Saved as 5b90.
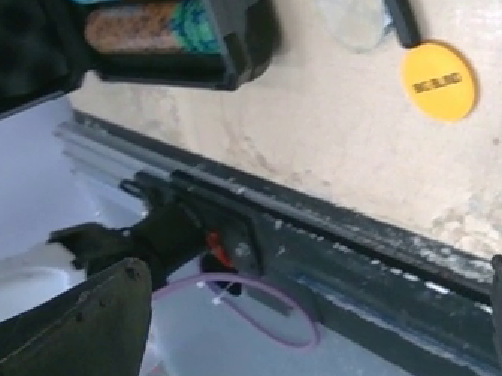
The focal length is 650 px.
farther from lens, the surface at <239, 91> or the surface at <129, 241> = surface at <129, 241>
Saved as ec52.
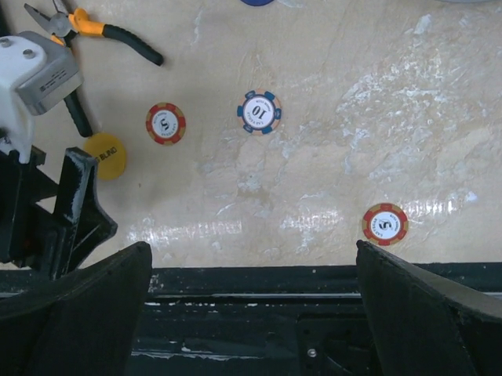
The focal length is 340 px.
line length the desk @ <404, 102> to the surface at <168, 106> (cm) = 21.0
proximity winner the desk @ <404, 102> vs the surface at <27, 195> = surface at <27, 195>
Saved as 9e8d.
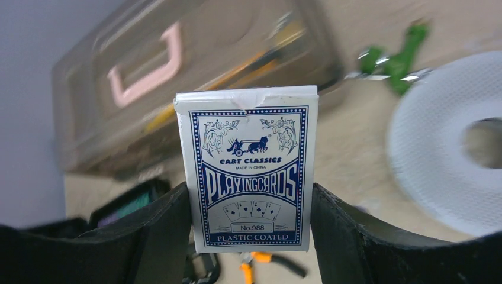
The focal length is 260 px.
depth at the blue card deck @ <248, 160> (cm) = 12.3
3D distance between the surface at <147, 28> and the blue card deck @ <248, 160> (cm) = 27.4
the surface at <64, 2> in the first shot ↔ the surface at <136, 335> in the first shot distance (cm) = 46.6
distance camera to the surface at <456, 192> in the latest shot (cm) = 27.5
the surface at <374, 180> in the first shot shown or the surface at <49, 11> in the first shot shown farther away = surface at <49, 11> in the first shot shown
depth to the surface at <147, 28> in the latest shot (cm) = 31.2
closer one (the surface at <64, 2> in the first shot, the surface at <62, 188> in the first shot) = surface at <64, 2> in the first shot
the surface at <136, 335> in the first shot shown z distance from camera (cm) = 14.2
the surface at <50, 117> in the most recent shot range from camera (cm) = 68.2
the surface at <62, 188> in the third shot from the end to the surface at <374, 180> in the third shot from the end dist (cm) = 57.4
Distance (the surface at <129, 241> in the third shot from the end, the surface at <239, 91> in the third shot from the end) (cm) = 20.1
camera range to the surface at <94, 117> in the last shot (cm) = 34.1
